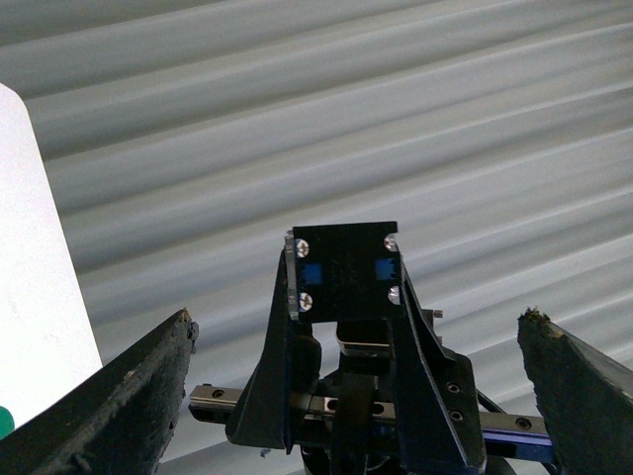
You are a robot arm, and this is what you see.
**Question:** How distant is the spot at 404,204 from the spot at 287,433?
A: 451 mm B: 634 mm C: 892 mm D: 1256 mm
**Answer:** C

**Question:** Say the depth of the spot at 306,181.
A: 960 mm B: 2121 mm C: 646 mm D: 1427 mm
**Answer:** A

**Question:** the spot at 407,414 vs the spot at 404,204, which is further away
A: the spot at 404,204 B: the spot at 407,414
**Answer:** A

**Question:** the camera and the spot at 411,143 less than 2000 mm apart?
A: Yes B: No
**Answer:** A

